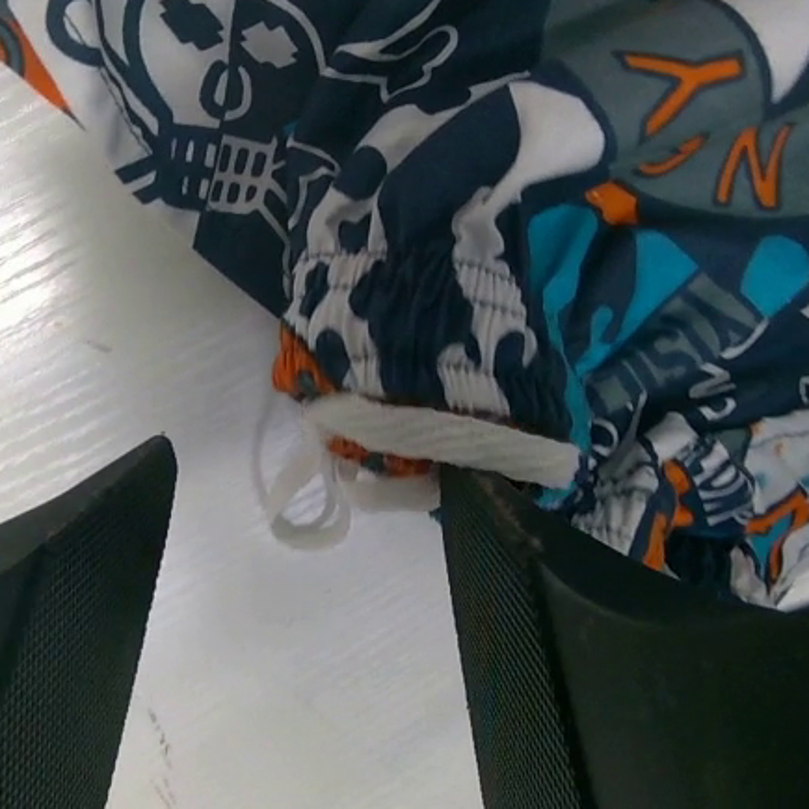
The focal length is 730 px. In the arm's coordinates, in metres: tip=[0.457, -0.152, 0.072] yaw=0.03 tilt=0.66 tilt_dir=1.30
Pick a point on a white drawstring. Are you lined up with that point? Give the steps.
White drawstring: pixel (408, 432)
Spot straight below the gripper: (267, 381)
Offset right in the picture: about 0.016 m
Offset up in the picture: about 0.010 m, after correcting for the viewing angle (in raw pixels, the point is below the landing spot)
Picture right, in the arm's axes = (cos(yaw), sin(yaw)) = (cos(0.03), sin(0.03)) = (1.000, 0.030)
Picture up, in the arm's axes = (-sin(yaw), cos(yaw)) = (-0.030, 1.000)
Move = offset right * picture right + offset up * picture up = 0.016 * (1.000, 0.030) + 0.010 * (-0.030, 1.000) = (0.016, 0.010) m
Target = tip + move = (0.457, -0.152) + (0.016, 0.010) = (0.473, -0.142) m
Distance to move = sqrt(0.016^2 + 0.010^2) = 0.019 m
Lined up (within 0.02 m)? 0.019 < 0.02, so yes
